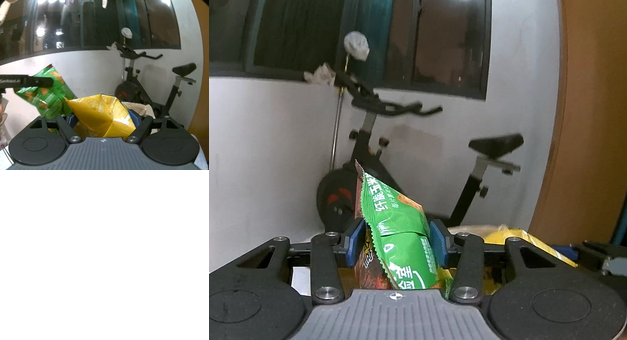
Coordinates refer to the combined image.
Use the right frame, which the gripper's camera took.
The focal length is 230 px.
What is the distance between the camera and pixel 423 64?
4.353 ft

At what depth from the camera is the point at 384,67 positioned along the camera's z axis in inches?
57.13

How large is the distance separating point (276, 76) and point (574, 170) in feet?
4.39

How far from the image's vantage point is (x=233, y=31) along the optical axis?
69.2 centimetres

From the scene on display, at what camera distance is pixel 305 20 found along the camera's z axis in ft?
3.52

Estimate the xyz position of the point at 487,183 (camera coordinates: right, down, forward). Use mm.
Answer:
(362, 68, 1188)

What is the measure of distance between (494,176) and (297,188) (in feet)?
3.44

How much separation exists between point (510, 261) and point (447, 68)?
133.7 cm

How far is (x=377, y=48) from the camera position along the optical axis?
1449mm

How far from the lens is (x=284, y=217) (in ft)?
3.61

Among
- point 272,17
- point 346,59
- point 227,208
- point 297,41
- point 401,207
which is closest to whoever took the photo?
point 401,207

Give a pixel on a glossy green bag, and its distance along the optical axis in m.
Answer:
(398,231), 0.121 m

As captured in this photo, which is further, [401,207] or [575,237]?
[575,237]

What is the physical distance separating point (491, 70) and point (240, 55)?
125.7cm

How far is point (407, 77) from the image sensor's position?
4.544 ft

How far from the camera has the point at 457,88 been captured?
1.25 metres

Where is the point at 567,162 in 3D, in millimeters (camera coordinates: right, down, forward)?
(428, -17, 572)

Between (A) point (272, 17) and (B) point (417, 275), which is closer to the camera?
(B) point (417, 275)
